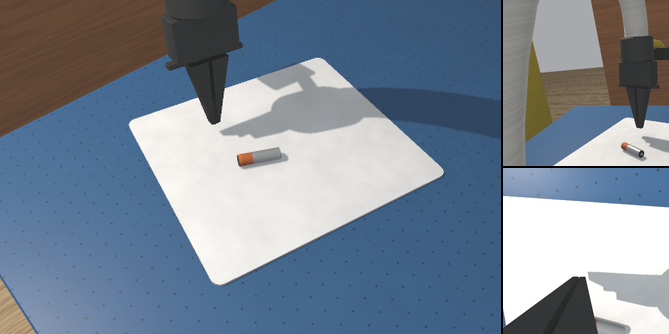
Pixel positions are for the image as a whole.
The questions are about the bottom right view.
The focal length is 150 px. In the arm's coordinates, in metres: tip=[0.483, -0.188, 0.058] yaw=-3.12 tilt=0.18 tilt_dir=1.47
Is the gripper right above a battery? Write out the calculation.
Battery: pixel (610, 330)
Spot straight below the gripper: (582, 271)
Gap right in the picture ≈ 0.031 m
Gap up in the picture ≈ -0.065 m
Picture right, in the arm's axes = (cos(yaw), sin(yaw)) = (cos(-3.12), sin(-3.12)) = (-1.000, -0.022)
Picture up, in the arm's axes = (-sin(yaw), cos(yaw)) = (0.022, -1.000)
Move = gap right × picture right + gap up × picture up = 0.031 × (-1.000, -0.022) + (-0.065) × (0.022, -1.000) = (-0.032, 0.064) m
New position = tip + move = (0.483, -0.188) + (-0.032, 0.064) = (0.451, -0.124) m
Distance to move = √((-0.032)² + 0.064²) = 0.072 m
Lined up (within 0.02 m)? 0.072 ≥ 0.02, so no
